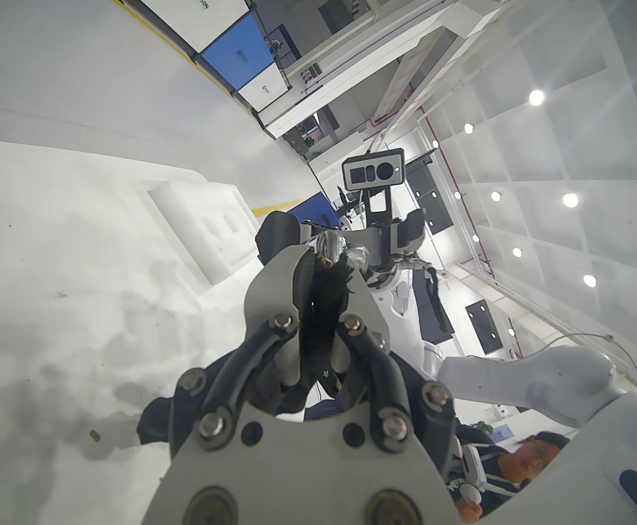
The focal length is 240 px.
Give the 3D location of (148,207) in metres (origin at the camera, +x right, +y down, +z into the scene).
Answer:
(-0.263, -0.102, 0.393)

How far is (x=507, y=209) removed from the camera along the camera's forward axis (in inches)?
205.41

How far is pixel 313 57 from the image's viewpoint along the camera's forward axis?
4.38 metres

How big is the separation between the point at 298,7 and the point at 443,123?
4493mm

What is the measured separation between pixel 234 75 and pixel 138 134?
3248 mm

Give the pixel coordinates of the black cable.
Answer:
(321, 308)

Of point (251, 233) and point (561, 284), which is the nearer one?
point (251, 233)

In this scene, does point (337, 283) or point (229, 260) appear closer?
point (337, 283)

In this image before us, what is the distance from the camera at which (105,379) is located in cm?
21.9

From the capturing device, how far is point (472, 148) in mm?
5485

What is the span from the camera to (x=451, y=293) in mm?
7072

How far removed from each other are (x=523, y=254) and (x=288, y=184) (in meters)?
5.67

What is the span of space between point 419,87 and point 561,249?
458.8 cm

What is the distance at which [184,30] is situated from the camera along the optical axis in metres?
2.77

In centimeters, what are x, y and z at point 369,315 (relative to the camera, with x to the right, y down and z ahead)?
(2.7, 2.0, 9.8)

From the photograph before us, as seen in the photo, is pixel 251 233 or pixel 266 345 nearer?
pixel 266 345

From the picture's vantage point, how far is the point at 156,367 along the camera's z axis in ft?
0.89

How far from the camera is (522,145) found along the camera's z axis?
4046 mm
